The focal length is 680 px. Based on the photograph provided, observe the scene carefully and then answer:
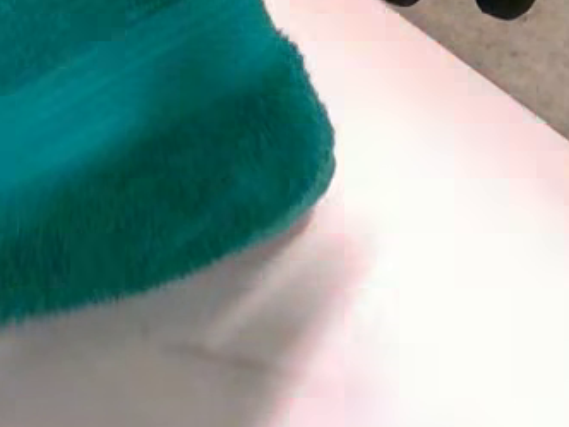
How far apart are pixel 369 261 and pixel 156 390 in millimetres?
133

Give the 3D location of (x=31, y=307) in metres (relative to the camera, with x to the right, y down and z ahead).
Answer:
(-0.075, 0.028, 0.197)

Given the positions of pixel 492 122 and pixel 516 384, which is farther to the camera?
pixel 492 122

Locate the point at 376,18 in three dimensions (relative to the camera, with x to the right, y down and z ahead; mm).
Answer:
(83, -177, 607)

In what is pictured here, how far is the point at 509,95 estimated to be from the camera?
0.648 metres

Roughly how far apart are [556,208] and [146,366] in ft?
1.186

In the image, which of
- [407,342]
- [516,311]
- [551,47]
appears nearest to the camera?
[407,342]

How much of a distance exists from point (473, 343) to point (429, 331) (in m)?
0.025

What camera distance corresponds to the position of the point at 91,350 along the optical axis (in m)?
0.200

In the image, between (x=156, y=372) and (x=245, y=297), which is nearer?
(x=156, y=372)

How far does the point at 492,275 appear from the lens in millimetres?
359

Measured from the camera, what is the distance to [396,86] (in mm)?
494

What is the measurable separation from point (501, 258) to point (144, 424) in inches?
9.66

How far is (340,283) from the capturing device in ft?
0.935

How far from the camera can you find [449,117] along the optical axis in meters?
0.508

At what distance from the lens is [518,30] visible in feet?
2.047

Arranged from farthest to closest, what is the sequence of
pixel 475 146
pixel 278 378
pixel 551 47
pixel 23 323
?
1. pixel 551 47
2. pixel 475 146
3. pixel 278 378
4. pixel 23 323

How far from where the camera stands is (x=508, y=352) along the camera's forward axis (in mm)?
315

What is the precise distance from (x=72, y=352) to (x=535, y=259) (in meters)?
0.290

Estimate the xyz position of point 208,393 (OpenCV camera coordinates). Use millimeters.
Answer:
(-24, 55, 212)

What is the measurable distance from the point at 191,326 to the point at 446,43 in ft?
1.671

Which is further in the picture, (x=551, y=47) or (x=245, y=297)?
(x=551, y=47)

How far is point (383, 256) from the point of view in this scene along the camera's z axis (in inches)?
12.50
